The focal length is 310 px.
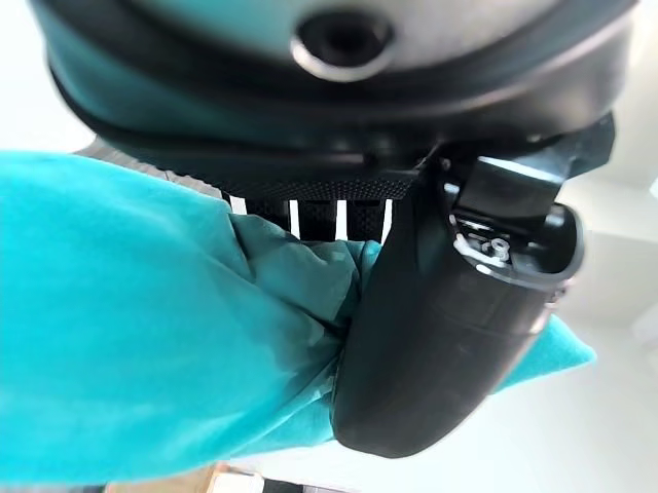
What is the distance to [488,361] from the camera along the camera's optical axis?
62 mm

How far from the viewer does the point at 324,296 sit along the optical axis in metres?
0.082

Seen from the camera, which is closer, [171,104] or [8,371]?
[171,104]

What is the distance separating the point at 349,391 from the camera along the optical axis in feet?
0.263

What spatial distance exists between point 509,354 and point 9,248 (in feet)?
0.420

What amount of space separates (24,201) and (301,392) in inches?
3.73

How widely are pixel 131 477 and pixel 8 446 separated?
0.029 meters

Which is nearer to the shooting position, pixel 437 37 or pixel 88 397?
pixel 437 37

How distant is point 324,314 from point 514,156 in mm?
55

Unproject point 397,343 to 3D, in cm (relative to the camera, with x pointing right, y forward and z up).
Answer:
(1.2, 6.8, -1.9)

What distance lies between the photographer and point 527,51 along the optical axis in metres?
0.039

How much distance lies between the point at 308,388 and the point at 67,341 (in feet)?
0.224

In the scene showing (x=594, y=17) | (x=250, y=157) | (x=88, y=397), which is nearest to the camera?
(x=594, y=17)

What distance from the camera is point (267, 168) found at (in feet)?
0.217

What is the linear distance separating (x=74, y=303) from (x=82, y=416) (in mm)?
31

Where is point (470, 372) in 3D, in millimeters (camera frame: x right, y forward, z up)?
(26, 65, -24)

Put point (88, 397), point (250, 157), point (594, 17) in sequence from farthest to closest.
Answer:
point (88, 397)
point (250, 157)
point (594, 17)

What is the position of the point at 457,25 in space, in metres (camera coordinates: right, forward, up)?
(0.014, 0.039, 0.029)

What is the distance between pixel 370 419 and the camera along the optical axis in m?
0.080

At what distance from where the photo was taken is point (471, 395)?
0.069 metres

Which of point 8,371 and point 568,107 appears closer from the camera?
point 568,107

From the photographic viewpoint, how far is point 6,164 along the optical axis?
0.290 feet

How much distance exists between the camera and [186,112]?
55mm
